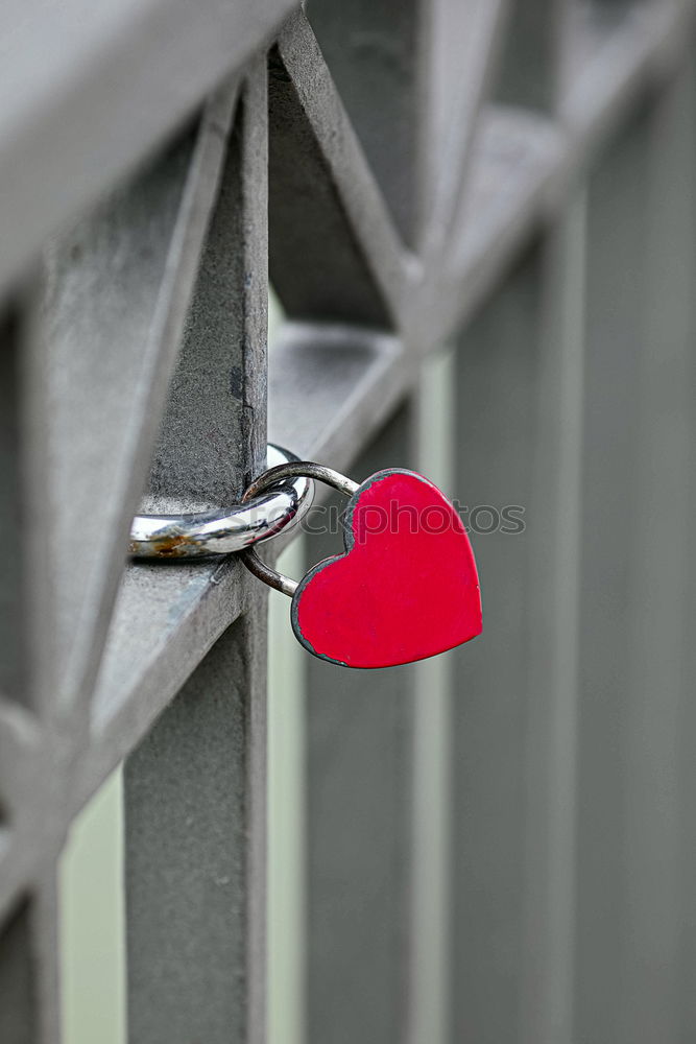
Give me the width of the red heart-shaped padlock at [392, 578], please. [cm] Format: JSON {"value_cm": 3.8}
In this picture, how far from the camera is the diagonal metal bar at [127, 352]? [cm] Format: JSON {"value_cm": 36.8}
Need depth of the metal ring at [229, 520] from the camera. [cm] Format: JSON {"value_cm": 42.0}
